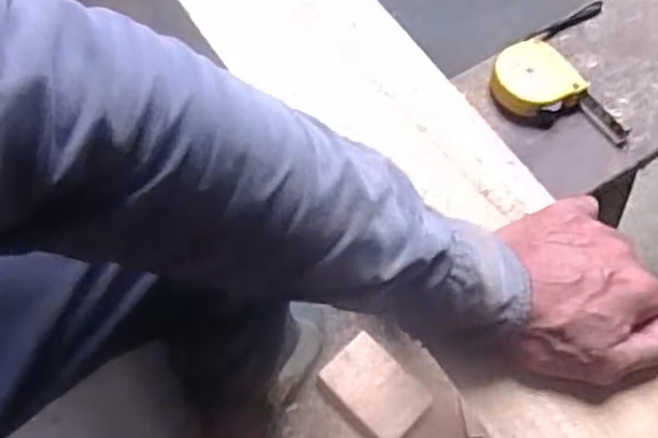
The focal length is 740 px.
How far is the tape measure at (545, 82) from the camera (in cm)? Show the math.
Endpoints: (508, 46), (569, 107)
True size ~ 6.3 cm
Size in the image = sqrt((569 - 508)**2 + (107 - 46)**2) = 86 px
Depth = focal length * true size / size in the image = 740 * 6.3 / 86 = 54.2 cm
